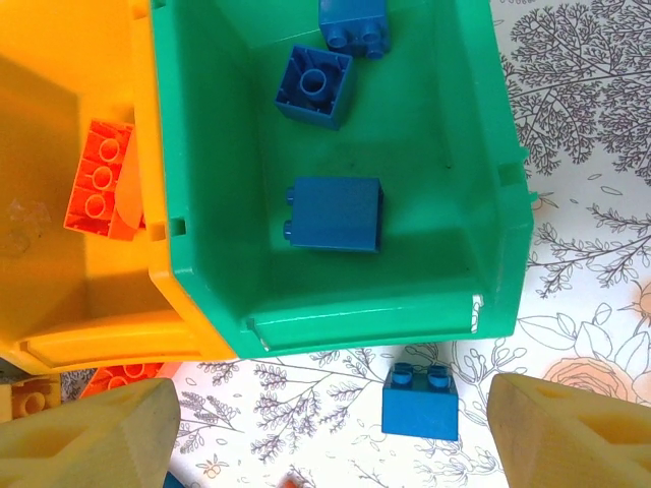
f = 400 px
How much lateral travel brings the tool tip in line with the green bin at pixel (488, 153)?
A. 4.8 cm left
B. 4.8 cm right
B
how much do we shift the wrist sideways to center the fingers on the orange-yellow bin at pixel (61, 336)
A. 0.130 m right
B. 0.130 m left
B
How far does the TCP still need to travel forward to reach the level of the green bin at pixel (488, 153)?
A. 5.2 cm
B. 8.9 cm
A
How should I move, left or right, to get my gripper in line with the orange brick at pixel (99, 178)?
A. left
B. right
A
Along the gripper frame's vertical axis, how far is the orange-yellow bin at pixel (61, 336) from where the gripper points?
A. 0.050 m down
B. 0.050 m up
A
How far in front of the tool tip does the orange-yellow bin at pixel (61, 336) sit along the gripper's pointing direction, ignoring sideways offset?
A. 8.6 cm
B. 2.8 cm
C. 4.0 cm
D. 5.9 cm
A
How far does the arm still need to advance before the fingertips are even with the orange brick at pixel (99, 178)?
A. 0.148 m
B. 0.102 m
A
